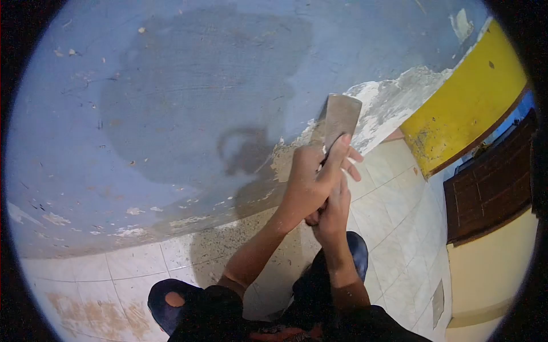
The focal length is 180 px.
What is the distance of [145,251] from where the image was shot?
0.521 meters

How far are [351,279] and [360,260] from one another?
9.2 centimetres

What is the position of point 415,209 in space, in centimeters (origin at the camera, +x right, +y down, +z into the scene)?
(122.5, 30.7, 115.0)

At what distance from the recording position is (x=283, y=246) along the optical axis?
0.699 meters

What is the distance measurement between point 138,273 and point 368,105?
909 millimetres

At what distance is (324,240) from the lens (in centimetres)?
25.3

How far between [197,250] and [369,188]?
3.333 feet

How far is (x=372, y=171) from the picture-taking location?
1.106 meters

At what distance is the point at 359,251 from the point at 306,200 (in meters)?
0.274

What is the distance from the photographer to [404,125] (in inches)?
59.84

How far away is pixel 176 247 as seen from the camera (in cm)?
57.2

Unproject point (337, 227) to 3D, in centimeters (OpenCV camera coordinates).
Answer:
(9.2, 7.7, 23.8)

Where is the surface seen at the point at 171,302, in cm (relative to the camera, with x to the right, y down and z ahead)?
(-17.6, 21.8, 19.8)

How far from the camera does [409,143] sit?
4.933 feet

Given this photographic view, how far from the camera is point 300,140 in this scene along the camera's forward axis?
0.275 m

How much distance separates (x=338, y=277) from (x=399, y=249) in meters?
0.985

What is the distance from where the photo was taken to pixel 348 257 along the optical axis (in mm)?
261
